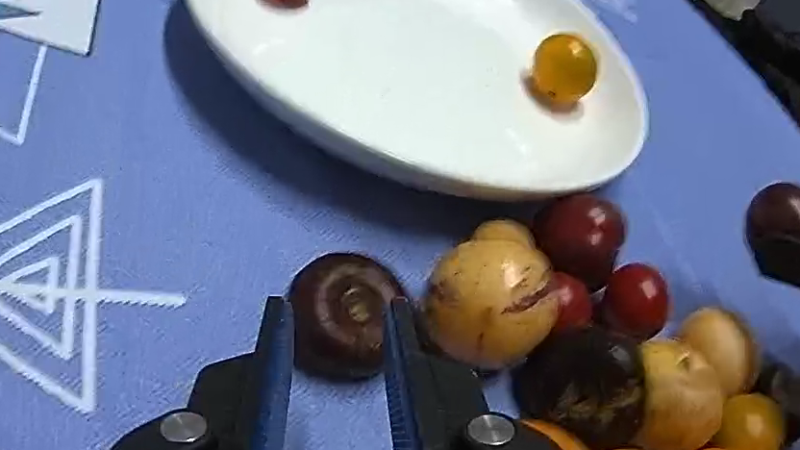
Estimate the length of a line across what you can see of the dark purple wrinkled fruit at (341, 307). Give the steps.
Physical size: about 4.1 cm
Endpoints: (321, 376), (357, 255)
Size in pixels = sqrt((357 - 321)^2 + (376 - 255)^2) = 126 px
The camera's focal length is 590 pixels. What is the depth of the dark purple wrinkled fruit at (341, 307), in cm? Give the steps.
Depth = focal length * physical size / size in pixels = 590 * 4.1 / 126 = 19.2 cm
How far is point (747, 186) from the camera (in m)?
0.346
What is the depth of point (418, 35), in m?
0.332
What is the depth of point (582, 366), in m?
0.171
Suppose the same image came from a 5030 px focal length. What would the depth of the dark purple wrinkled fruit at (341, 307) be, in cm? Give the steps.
Depth = focal length * physical size / size in pixels = 5030 * 4.1 / 126 = 163.7 cm
